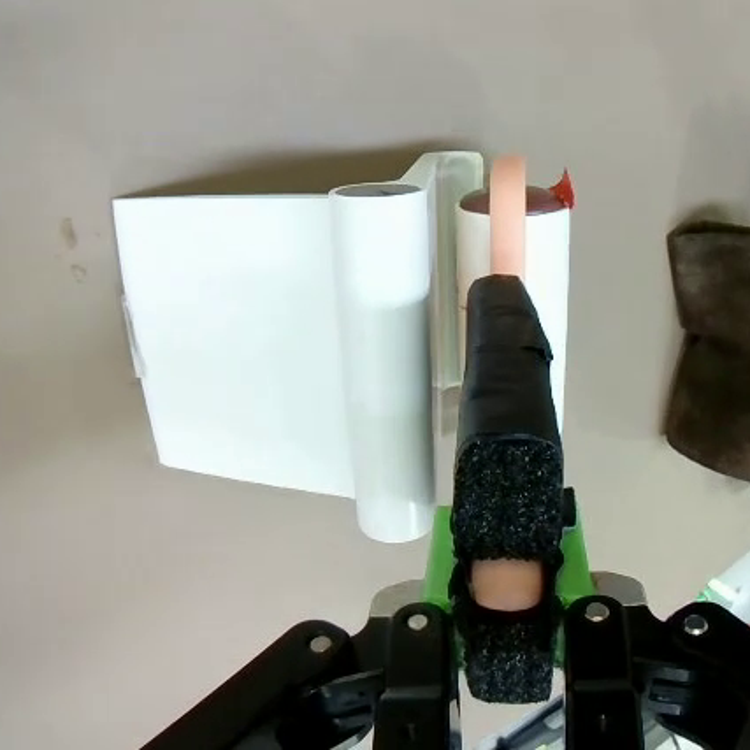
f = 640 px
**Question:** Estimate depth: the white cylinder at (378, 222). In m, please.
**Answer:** Maybe 0.156 m.

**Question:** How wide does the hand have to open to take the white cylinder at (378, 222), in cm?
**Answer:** Just about 2.4 cm.

